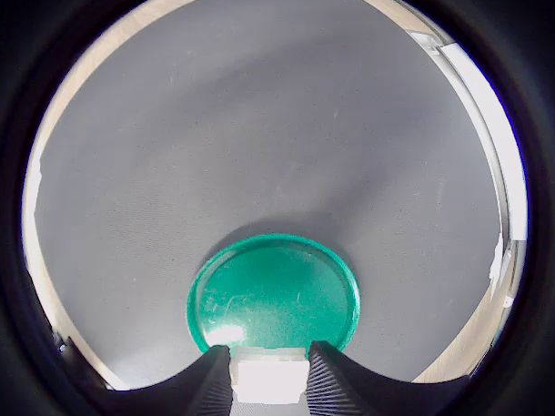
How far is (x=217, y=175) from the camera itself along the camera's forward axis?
112 millimetres

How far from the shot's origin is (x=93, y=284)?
104 mm

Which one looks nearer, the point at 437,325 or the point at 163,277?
the point at 163,277

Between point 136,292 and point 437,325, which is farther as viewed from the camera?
point 437,325

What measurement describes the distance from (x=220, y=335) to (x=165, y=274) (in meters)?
0.041

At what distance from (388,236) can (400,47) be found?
14.6 centimetres

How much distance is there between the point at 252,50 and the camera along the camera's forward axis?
111mm

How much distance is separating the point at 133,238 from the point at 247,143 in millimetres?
73

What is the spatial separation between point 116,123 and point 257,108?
0.270 ft

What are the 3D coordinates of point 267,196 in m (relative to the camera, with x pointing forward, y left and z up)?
(0.115, 0.004, 0.005)

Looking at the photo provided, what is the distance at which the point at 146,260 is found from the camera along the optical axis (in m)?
0.109

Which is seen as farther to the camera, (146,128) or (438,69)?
(438,69)

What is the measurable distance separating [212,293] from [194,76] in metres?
0.111

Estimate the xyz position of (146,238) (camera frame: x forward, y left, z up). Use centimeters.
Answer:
(10.9, 6.4, -1.4)

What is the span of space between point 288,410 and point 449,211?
0.178 meters

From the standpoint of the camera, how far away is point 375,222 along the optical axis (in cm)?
12.1

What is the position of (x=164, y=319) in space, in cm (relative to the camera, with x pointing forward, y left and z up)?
(11.0, 6.0, -5.8)

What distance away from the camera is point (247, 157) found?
0.372 ft

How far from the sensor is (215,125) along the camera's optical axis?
0.365ft

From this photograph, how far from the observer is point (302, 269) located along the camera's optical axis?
11.5cm

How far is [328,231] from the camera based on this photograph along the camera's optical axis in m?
0.119
